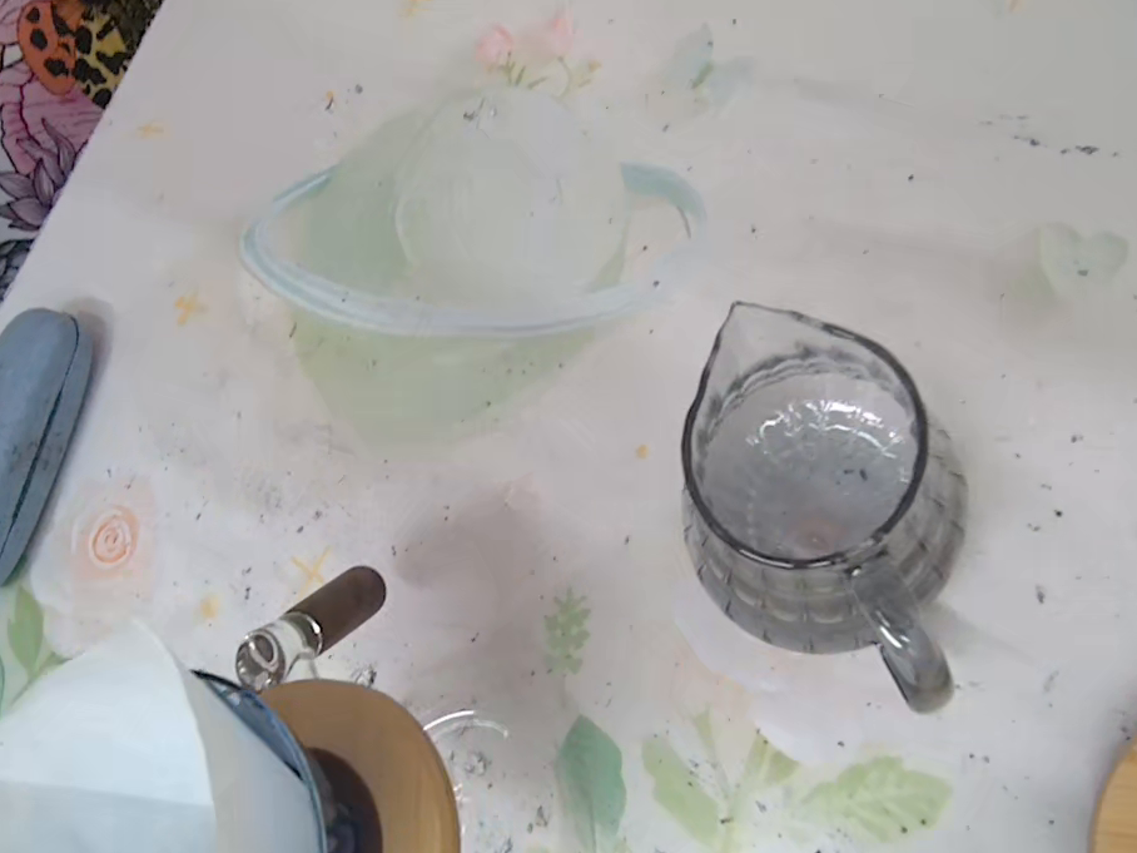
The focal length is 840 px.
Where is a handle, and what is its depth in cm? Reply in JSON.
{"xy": [913, 655], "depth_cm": 25.5}
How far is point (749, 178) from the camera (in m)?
0.40
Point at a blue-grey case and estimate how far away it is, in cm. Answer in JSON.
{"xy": [3, 457], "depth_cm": 46.5}
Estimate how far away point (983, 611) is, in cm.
32.7
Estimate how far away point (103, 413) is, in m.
0.50
